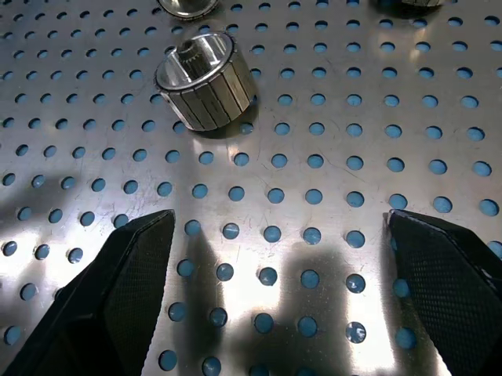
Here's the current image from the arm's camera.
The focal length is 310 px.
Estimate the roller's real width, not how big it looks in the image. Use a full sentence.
To fit around the roller, the fingers should spread 0.035 metres.
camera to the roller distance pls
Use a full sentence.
The roller sits 0.114 metres from the camera.
